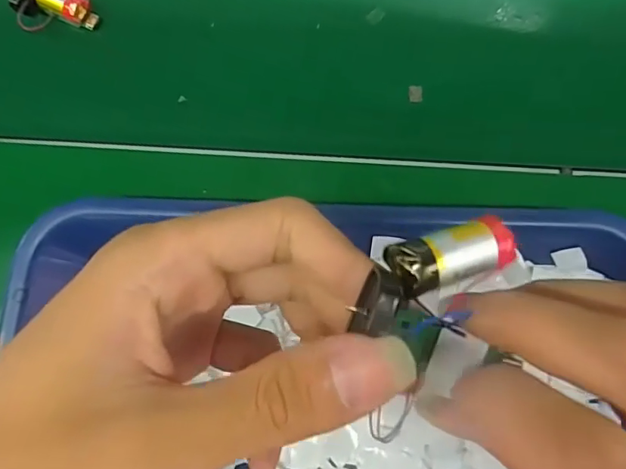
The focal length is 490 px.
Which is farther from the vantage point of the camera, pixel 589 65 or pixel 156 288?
pixel 589 65

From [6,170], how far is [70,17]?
9.88 inches

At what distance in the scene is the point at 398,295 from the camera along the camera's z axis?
121 mm

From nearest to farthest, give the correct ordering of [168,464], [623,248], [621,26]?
[168,464] → [623,248] → [621,26]

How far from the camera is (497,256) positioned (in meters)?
0.134

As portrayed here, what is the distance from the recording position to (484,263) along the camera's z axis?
0.133m

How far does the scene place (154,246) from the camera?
0.426ft

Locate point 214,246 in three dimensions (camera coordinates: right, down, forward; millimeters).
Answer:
(-26, 3, 135)

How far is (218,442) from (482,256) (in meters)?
0.079

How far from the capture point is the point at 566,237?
0.818 ft

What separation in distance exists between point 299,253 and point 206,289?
27 millimetres

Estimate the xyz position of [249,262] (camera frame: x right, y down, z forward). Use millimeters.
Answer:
(-17, 7, 141)

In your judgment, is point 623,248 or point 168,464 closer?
point 168,464

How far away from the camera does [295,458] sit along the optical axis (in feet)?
0.866

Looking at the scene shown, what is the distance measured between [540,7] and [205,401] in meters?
0.327

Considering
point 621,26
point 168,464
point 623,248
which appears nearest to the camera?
point 168,464

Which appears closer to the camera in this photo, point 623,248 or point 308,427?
point 308,427

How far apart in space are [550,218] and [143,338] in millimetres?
212

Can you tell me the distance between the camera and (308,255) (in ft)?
0.461

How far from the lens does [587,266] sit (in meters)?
0.253

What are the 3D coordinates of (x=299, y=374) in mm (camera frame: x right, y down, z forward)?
(-2, 31, 115)

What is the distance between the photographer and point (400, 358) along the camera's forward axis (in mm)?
110
